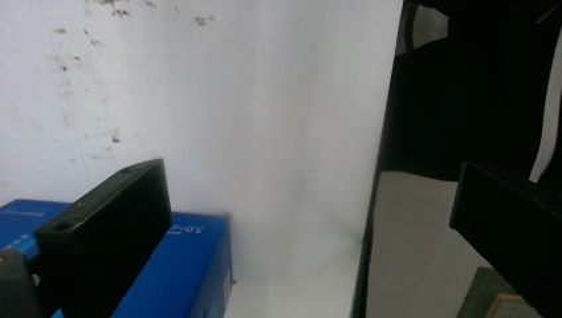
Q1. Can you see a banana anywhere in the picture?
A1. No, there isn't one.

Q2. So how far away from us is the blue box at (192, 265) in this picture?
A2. 242 mm

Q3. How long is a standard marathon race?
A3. About 42.2 kilometres

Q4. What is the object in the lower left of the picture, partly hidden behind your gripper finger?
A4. It is a blue box with pale printing on it.

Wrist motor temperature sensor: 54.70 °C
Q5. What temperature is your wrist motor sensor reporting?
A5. My wrist motor sensor is reporting 54.70 °C.

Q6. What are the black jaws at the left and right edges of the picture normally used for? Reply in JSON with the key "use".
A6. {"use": "gripping and holding objects"}

